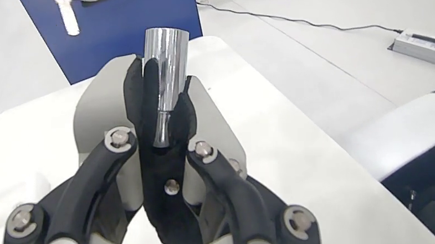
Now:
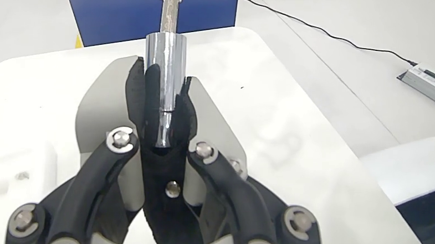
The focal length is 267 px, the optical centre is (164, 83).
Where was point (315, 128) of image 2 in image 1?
[277, 109]
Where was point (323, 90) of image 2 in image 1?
[318, 77]
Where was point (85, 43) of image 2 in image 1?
[71, 82]
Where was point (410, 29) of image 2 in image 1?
[390, 0]
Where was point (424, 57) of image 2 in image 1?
[410, 22]
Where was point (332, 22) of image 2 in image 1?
[313, 12]
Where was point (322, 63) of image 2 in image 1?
[311, 52]
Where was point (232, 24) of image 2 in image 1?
[200, 35]
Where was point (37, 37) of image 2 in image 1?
[39, 90]
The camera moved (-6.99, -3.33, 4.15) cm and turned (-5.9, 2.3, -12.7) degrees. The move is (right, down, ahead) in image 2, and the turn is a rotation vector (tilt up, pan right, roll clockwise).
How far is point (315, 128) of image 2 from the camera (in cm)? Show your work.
In image 1: (277, 109)
Lens distortion: small
With the camera's turn undone = (277, 109) rotated by (5.9, -2.3, 12.7) degrees = (258, 104)
Disparity in x = 258 - 315 = -57 px
Pixels from centre = 258 - 164 = 94 px
Depth = (focal length * move right - pixels from centre * move ahead) / disparity = (267 * (-6.99) - 94 * 4.15) / (-57) = (-1866.33 - 390.1) / (-57) = -2256.43 / (-57) = 39.6 cm
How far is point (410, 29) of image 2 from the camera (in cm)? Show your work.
In image 1: (390, 0)
Lens distortion: too large to triangulate
Depth by eye ≈ 160.9 cm
